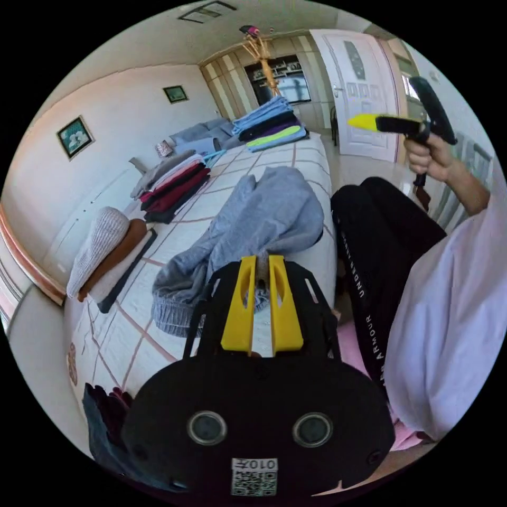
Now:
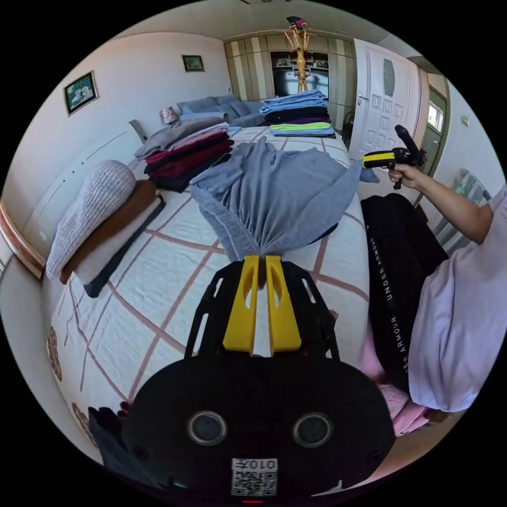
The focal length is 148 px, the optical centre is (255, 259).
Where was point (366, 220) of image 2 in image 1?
[336, 215]
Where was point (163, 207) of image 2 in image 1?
[155, 238]
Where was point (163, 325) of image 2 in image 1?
[147, 328]
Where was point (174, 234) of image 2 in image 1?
[161, 259]
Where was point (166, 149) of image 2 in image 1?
[148, 190]
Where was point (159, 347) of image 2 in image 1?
[143, 344]
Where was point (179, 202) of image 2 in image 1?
[166, 232]
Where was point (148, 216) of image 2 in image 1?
[142, 247]
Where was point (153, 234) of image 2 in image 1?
[146, 261]
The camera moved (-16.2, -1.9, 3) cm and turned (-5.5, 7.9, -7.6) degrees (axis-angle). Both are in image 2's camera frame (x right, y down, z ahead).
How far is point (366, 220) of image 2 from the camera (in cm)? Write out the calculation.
Match in image 1: (336, 215)
Lens distortion: too large to triangulate
Estimated depth ≈ 43.7 cm
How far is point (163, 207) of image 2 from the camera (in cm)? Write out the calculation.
Match in image 1: (155, 238)
Lens distortion: too large to triangulate
Estimated depth ≈ 45.2 cm
